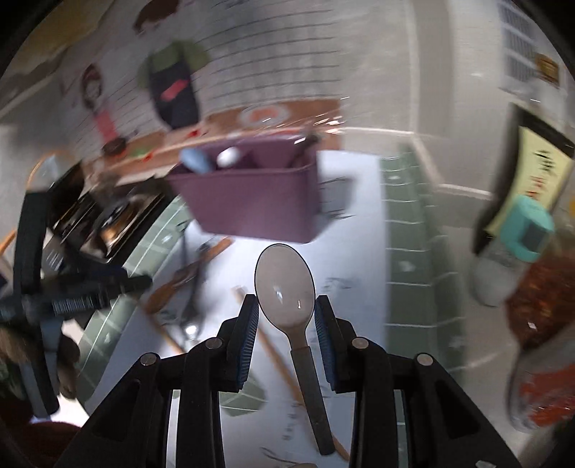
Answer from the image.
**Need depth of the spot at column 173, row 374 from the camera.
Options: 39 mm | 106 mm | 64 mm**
64 mm

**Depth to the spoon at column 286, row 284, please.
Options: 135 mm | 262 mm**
135 mm

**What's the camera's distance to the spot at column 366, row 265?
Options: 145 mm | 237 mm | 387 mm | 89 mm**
237 mm

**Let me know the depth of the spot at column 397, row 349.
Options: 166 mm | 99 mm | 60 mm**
166 mm

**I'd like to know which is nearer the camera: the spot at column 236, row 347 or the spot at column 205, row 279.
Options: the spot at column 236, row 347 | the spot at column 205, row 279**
the spot at column 236, row 347

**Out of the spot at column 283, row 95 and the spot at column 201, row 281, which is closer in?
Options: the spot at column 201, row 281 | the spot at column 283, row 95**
the spot at column 201, row 281

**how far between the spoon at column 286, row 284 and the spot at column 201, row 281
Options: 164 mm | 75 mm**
164 mm

